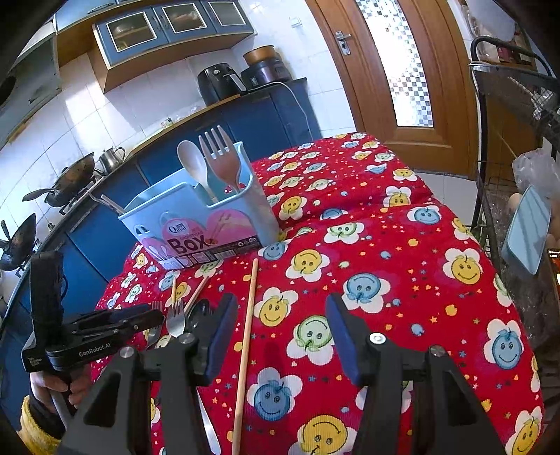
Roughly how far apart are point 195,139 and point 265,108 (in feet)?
1.581

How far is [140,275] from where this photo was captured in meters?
0.313

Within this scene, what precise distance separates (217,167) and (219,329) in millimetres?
133

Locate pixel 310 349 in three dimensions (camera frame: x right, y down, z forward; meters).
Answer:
(0.020, 0.072, 0.132)

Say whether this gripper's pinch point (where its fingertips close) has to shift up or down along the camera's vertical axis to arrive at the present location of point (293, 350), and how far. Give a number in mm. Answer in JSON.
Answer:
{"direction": "down", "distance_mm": 38}

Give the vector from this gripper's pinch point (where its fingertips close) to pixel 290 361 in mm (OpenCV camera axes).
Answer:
(6, 44, 1)

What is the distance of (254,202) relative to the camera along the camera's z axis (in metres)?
0.219

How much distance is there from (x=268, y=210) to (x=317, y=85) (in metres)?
1.437

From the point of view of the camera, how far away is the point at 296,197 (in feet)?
0.950

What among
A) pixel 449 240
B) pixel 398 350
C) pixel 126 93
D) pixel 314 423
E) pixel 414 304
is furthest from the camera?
pixel 126 93

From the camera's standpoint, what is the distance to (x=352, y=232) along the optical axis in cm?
20.0

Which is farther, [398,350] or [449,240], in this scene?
[449,240]

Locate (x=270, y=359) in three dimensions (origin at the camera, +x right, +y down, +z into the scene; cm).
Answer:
(-0.7, 8.3, 13.7)

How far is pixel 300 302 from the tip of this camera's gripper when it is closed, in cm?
4.1

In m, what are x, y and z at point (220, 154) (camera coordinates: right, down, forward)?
(-0.050, -0.073, 0.161)

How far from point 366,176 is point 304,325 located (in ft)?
0.707

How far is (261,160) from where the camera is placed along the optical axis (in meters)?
0.503

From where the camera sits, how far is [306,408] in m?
0.101

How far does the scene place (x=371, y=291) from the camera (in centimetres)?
14.8

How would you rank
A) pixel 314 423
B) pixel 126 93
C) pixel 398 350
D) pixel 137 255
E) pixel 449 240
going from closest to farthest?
pixel 398 350 < pixel 314 423 < pixel 449 240 < pixel 137 255 < pixel 126 93

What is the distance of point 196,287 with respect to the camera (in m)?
0.232

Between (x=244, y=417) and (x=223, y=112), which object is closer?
(x=244, y=417)

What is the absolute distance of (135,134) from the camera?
0.950 meters

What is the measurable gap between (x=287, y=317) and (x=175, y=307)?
0.136 m

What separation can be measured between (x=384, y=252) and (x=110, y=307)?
0.426 m

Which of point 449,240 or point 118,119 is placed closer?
point 449,240

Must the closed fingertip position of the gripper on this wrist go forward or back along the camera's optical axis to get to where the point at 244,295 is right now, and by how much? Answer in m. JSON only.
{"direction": "forward", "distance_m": 0.067}
